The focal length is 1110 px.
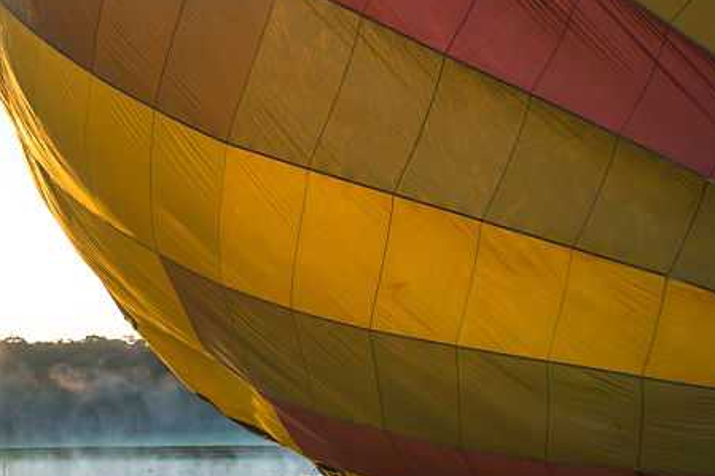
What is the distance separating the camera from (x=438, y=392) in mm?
8145

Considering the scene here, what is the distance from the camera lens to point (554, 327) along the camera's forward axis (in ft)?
25.1

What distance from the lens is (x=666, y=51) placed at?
23.9ft

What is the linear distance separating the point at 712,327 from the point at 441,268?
1721mm

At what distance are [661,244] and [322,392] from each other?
9.08 ft

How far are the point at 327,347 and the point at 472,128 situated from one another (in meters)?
1.98

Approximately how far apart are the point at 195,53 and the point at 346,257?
1.73m

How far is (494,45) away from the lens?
23.8ft

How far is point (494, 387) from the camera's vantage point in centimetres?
797

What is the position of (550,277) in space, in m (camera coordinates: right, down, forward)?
(1.22, 0.27, 7.55)

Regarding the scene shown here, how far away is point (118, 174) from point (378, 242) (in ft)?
7.26

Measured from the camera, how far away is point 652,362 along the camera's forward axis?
7.66 m

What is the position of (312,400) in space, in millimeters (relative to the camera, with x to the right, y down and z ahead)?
(-361, 1306, 8945)

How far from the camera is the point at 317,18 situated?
7307mm

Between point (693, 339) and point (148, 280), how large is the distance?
4.45 m

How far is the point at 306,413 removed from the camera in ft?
30.2

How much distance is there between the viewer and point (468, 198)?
7.47m

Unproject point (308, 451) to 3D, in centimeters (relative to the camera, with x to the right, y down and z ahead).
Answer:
(-46, 200, 1037)

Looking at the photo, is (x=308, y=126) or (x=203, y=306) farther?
(x=203, y=306)

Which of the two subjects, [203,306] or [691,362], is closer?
[691,362]
